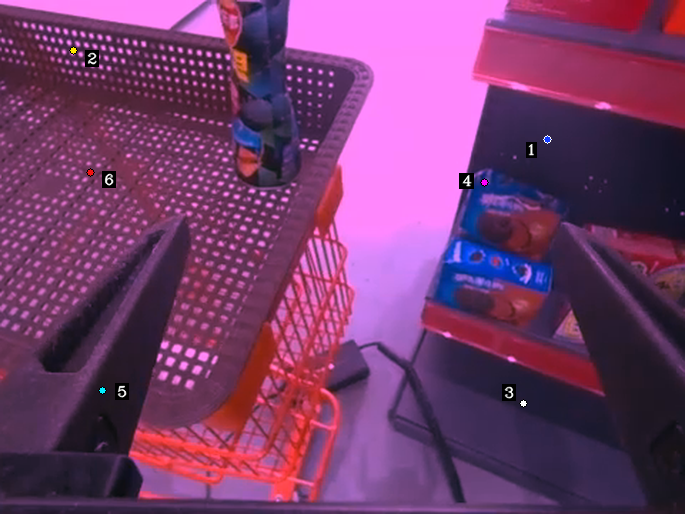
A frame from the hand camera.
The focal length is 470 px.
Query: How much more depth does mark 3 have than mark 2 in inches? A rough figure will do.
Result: approx. 20 inches
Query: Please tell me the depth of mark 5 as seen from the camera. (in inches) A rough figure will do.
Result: approx. 3 inches
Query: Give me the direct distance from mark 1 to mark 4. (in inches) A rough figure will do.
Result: approx. 4 inches
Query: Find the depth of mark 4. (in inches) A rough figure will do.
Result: approx. 28 inches
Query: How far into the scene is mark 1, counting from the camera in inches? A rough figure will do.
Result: approx. 27 inches
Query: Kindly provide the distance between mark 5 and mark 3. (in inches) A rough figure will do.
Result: approx. 42 inches
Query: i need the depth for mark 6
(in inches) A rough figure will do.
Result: approx. 18 inches
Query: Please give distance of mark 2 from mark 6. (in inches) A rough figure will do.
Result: approx. 6 inches
